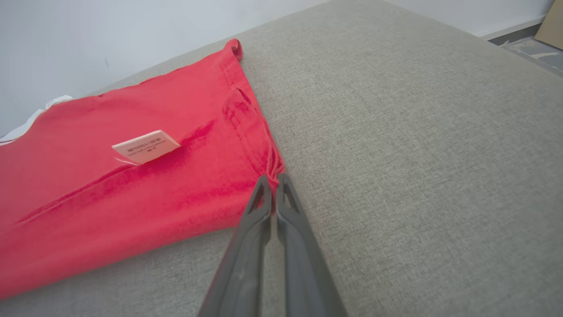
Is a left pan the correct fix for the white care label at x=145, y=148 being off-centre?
Yes
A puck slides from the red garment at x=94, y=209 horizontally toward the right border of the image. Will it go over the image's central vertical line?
Yes
